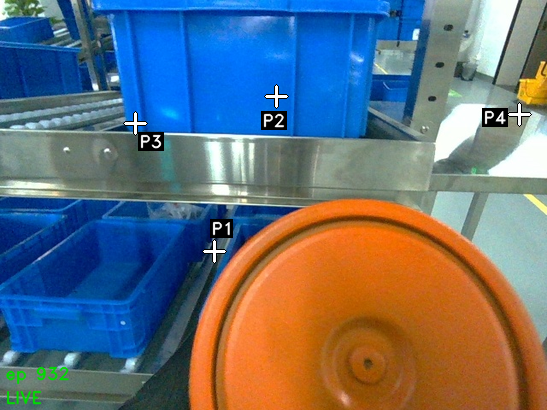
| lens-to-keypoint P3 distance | 467 millimetres. |
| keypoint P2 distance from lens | 438 millimetres. |
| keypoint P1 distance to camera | 1262 millimetres. |
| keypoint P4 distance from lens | 1078 millimetres. |
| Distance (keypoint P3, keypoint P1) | 839 millimetres. |
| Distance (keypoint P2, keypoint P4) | 1011 millimetres. |
